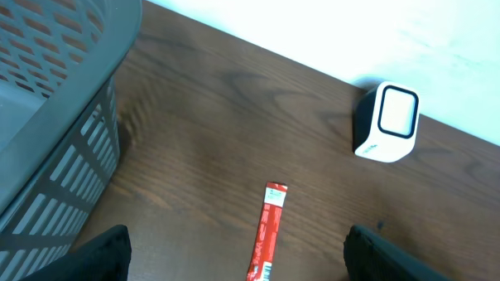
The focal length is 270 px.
How far apart sideways are the gripper tips and the white barcode scanner @ (387, 111), and in what direction in cm?
right by 25.3
whats the distance to the basket @ (51, 40) from the gripper fingers
Report lengths in cm.
26.3
20 cm forward along the gripper axis — would that still leave it short of the white barcode scanner @ (387, 111)? (yes/no)
Yes.
